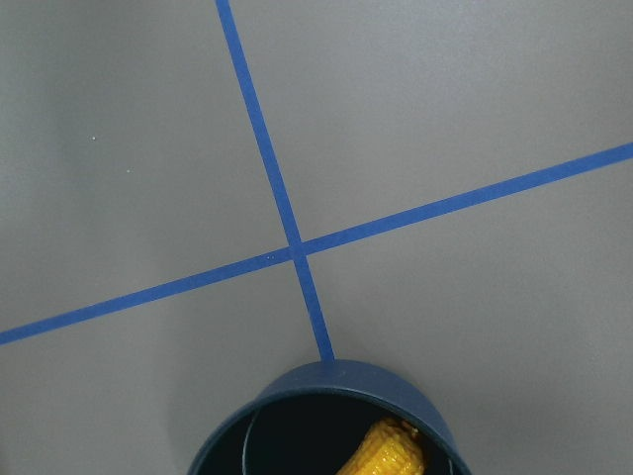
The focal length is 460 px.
Operator: Find the distance between the point at column 146, row 212 and the point at column 277, row 423.
1. 0.132 m
2. 0.187 m
3. 0.266 m
4. 0.093 m
Robot: 2. 0.187 m
Operator: Find the distance between the point at column 490, row 392 and the point at column 396, row 305.
1. 0.023 m
2. 0.168 m
3. 0.087 m
4. 0.045 m
Robot: 3. 0.087 m
Operator: Find the distance between the point at column 454, row 56 and the point at column 258, row 22.
1. 0.146 m
2. 0.073 m
Robot: 1. 0.146 m
Operator: Say the depth of the point at column 391, row 229.
1. 0.161 m
2. 0.326 m
Robot: 2. 0.326 m
